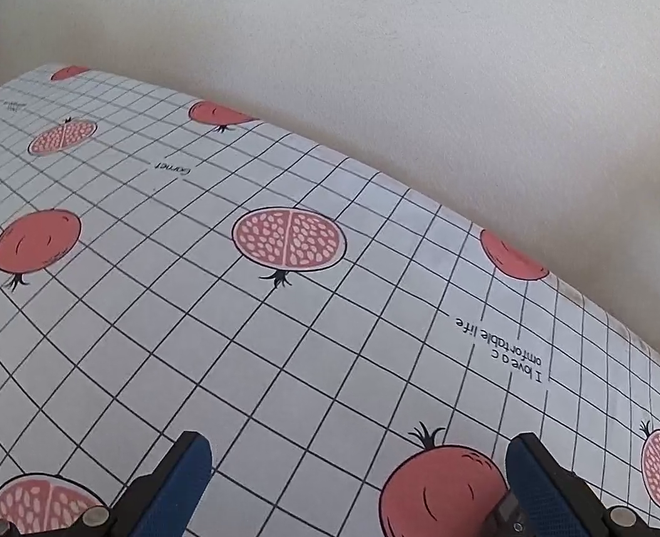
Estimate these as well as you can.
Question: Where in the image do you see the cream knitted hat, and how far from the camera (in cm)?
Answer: not in this picture

Question: distance camera the cloth at (170, 307)
Round it.
Answer: 19 cm

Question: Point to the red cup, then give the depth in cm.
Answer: no red cup in this image

Question: Depth estimate for point (583, 534), please. Round it.
Answer: 5 cm

Question: I want to know how far point (282, 169) is from the camera. Round it.
Answer: 30 cm

